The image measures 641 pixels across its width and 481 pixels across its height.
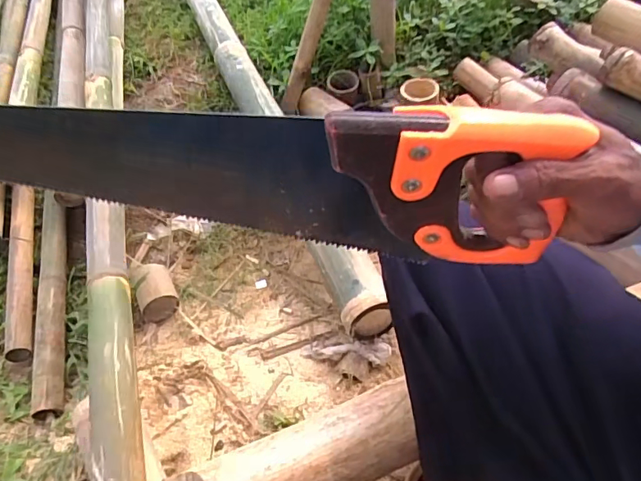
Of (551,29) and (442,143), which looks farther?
(551,29)

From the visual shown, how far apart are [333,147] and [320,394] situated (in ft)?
1.758

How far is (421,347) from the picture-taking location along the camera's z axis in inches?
22.96

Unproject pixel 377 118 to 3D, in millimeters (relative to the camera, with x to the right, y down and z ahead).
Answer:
(31, -70, 276)

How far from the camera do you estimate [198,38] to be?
128.7 cm

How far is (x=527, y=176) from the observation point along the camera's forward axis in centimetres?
27.7

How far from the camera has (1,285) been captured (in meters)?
0.901

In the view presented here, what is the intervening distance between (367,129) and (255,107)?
0.787 metres

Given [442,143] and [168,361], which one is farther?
[168,361]

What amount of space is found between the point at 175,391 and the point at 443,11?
3.288 feet

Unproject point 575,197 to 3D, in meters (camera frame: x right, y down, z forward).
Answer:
(0.137, -0.025, 0.281)

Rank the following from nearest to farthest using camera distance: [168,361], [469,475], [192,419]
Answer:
1. [469,475]
2. [192,419]
3. [168,361]

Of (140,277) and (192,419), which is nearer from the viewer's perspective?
(192,419)

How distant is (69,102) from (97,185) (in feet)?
2.687

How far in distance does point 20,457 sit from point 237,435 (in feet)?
1.054

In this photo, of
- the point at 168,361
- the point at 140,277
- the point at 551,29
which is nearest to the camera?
the point at 168,361

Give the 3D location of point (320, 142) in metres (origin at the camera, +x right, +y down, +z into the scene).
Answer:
(-0.002, -0.058, 0.287)

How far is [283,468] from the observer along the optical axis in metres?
0.536

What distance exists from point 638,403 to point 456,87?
2.693 ft

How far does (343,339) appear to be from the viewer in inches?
31.19

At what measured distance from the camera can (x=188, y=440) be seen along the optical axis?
70.2 centimetres

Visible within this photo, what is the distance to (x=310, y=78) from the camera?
115.0 centimetres

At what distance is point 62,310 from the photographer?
0.830 m
